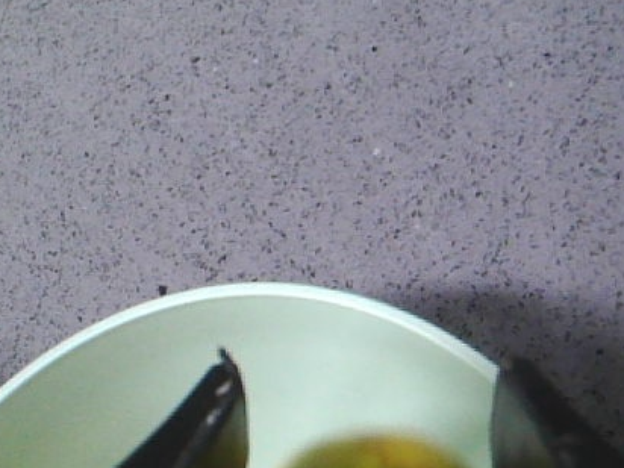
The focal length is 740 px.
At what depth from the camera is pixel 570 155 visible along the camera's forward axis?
10.96 inches

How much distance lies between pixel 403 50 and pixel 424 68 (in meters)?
0.015

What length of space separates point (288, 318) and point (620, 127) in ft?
0.536

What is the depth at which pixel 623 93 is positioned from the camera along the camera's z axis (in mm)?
282

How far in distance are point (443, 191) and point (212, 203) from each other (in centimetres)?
10.0

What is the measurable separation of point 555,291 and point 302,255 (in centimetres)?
9.8

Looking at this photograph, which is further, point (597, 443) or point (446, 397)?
point (446, 397)

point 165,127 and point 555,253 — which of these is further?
point 165,127

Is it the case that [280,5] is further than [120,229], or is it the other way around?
[280,5]

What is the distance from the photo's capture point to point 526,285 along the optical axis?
0.864ft

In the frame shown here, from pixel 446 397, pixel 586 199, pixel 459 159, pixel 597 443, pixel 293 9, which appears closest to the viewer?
pixel 597 443

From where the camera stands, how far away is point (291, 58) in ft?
1.122

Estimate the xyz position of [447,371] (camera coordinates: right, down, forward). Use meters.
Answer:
(0.032, 0.032, 0.173)

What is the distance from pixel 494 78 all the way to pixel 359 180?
0.234 ft

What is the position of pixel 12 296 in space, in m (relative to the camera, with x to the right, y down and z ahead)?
(-0.130, 0.027, 0.337)

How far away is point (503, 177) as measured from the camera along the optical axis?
0.284 meters

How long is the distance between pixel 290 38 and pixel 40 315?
6.52 inches

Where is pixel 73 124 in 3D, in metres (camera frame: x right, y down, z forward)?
(-0.116, -0.053, 0.370)

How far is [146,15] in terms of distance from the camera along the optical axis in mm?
387

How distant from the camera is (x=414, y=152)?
0.984ft

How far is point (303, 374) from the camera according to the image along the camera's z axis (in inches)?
8.23

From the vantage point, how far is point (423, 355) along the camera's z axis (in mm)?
174

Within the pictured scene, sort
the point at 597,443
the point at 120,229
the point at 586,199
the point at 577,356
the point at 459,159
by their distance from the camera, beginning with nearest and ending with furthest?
the point at 597,443
the point at 577,356
the point at 586,199
the point at 459,159
the point at 120,229
